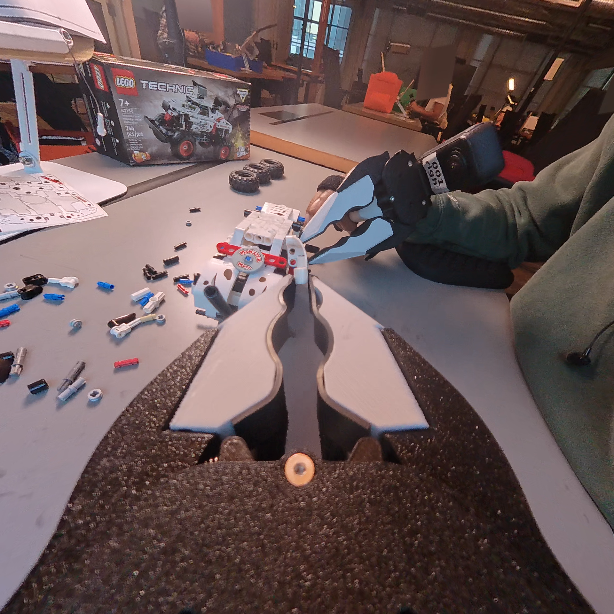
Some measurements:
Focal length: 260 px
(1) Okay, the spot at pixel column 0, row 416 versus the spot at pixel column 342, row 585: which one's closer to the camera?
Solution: spot at pixel column 342, row 585
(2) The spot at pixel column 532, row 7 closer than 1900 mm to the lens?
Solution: no
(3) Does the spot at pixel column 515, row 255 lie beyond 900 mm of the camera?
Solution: no
